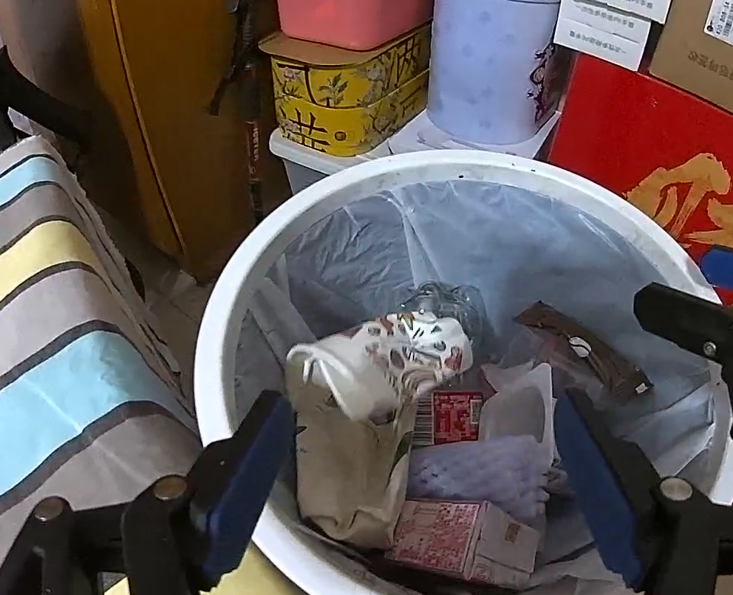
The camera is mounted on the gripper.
the point at 704,165 depth: 45.5cm.
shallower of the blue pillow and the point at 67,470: Can't see any blue pillow.
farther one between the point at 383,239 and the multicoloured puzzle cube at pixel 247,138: No multicoloured puzzle cube in this image.
lens-to-lilac canister distance: 51.6cm.
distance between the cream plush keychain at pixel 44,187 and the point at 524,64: Not visible.
the brown wrapper at pixel 583,353 depth estimate: 22.1cm.
sensor-to-red box at pixel 686,168 distance: 47.4cm.
white round trash bin (x, y): 221,331
